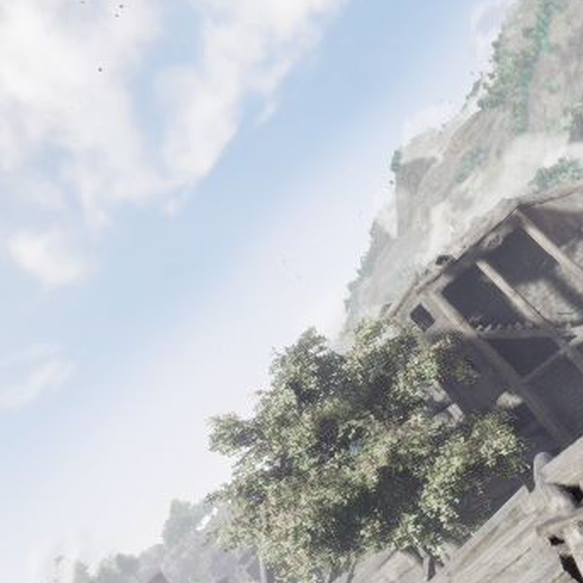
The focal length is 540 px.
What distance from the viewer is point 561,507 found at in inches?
286

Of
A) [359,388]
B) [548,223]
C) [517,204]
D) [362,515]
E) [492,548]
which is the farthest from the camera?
[548,223]

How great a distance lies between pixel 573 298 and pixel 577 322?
1010 millimetres

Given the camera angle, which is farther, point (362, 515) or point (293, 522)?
point (362, 515)

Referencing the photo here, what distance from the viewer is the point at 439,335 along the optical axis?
2215cm

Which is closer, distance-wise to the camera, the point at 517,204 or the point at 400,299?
the point at 517,204

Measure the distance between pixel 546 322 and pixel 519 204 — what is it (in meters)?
4.69

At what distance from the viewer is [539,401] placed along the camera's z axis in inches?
812

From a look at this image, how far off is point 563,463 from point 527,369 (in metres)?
15.6

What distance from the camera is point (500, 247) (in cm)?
2309

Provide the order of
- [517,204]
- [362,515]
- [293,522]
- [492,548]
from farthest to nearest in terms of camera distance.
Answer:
[517,204], [362,515], [293,522], [492,548]

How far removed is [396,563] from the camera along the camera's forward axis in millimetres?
22813

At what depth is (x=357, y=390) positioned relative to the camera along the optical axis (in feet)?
59.0

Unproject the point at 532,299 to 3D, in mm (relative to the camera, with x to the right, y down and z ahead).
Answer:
(10446, 365, 22700)

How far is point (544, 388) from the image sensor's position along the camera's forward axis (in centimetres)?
2256

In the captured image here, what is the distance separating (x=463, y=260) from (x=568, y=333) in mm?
4868

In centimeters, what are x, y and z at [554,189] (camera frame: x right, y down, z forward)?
(1120, -431, 2223)

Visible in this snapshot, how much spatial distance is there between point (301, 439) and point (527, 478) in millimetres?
10674

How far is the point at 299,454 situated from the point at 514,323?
35.9 ft

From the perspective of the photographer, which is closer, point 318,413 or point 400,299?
point 318,413

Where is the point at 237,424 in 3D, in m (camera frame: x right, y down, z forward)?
(-1.84, 4.71, 19.51)

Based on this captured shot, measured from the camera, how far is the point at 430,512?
1553 centimetres

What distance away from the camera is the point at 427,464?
15.6 metres
